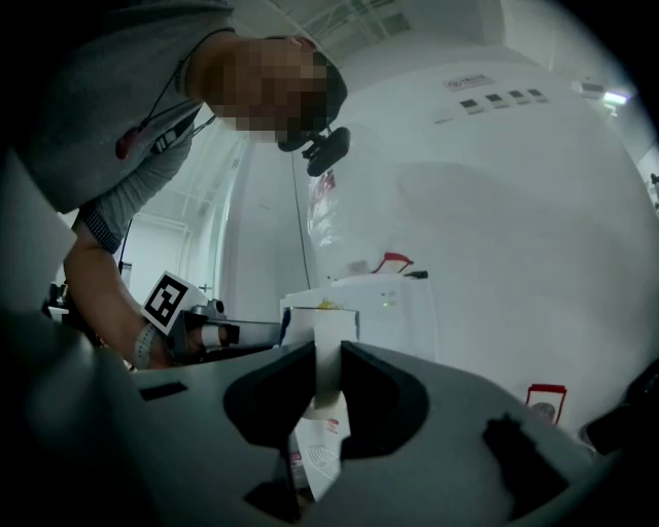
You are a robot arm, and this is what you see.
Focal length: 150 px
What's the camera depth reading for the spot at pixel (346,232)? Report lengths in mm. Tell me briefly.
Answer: About 324 mm.
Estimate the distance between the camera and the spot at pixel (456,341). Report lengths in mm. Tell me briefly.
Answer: Roughly 320 mm from the viewpoint.
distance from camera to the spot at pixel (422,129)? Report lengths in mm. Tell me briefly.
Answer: 457 mm, roughly.
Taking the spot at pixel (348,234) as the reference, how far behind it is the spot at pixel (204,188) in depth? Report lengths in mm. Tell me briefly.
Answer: About 2281 mm.
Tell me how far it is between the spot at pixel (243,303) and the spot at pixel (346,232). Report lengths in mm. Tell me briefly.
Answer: Straight line: 613 mm.
